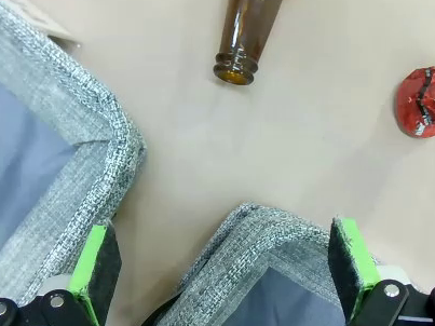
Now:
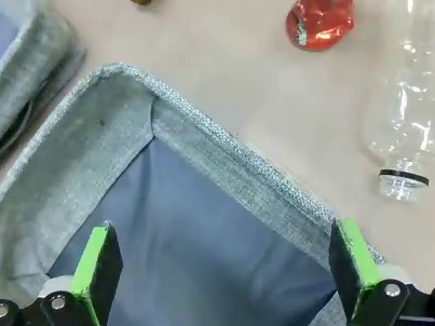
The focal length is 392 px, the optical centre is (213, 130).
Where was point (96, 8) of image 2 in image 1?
[151, 78]
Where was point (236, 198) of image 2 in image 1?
hidden
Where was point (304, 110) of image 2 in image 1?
[415, 208]
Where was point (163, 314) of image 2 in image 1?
out of view
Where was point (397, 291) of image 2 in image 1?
on the gripper
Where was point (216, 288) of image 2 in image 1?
out of view
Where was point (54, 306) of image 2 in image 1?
on the gripper
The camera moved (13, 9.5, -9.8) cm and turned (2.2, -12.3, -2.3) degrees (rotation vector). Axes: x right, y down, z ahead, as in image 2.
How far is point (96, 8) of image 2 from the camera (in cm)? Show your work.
In image 1: (151, 78)
Lens distortion: too large to triangulate
Depth ≈ 36.0 cm
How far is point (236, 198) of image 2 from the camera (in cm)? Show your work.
In image 1: hidden, so can't triangulate
Depth ≈ 31.3 cm
